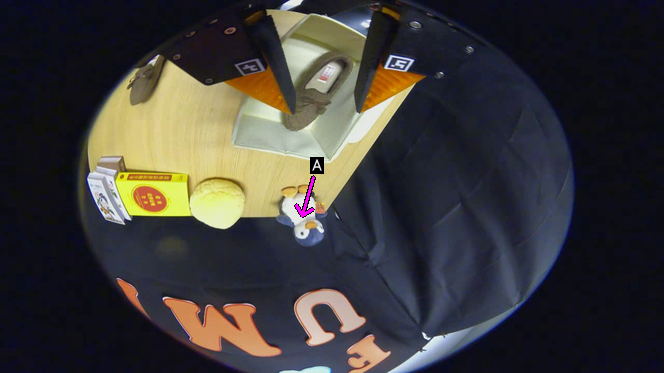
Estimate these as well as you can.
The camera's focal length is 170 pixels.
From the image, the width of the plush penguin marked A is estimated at 154 millimetres.
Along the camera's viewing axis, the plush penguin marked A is 530 millimetres out.
